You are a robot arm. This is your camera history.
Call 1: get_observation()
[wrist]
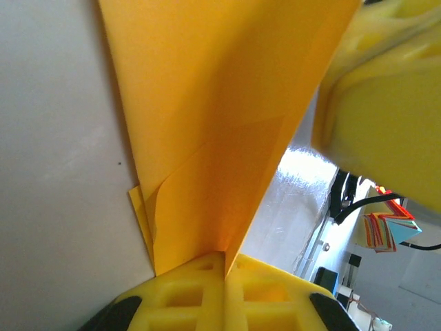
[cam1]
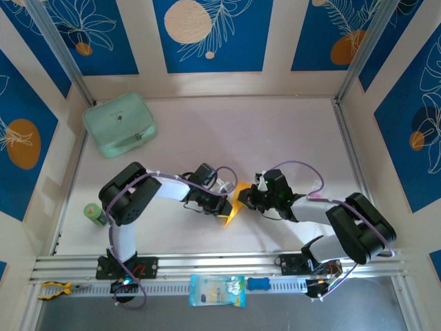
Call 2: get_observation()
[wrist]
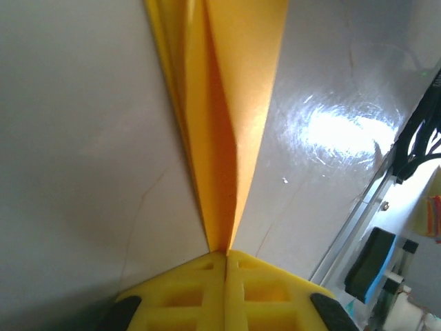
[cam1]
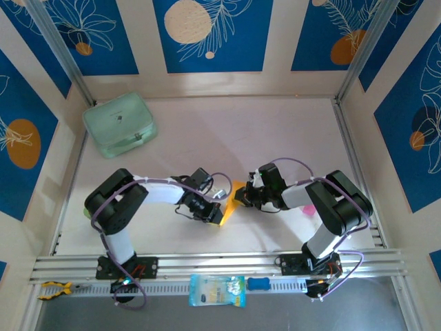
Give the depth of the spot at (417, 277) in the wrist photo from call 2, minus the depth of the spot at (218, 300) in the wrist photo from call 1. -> 67.7 centimetres.
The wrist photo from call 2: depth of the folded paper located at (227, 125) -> About 6.5 centimetres.
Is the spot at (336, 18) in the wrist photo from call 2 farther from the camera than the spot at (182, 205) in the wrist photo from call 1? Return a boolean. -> True
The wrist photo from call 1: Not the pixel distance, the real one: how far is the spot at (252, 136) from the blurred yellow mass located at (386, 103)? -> About 3.4 centimetres.
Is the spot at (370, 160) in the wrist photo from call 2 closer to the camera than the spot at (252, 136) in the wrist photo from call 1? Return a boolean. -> False
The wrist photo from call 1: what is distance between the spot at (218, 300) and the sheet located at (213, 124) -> About 4.2 centimetres.
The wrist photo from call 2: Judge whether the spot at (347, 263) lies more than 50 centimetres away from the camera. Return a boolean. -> False
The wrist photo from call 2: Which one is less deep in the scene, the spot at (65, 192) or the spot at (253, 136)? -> The spot at (65, 192).
